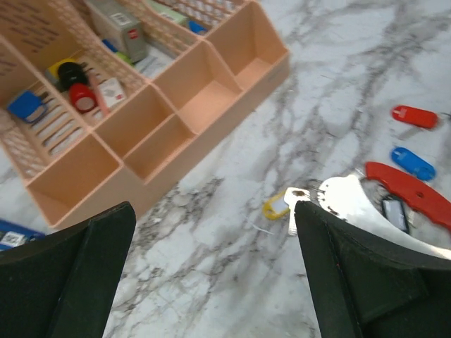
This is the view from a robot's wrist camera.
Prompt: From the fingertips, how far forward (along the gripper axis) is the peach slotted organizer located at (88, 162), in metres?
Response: 0.120 metres

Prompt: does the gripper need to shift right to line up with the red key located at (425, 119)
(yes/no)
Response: yes

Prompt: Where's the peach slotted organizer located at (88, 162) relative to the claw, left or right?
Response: left

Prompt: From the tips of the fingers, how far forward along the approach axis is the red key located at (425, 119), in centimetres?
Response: 16.2 centimetres

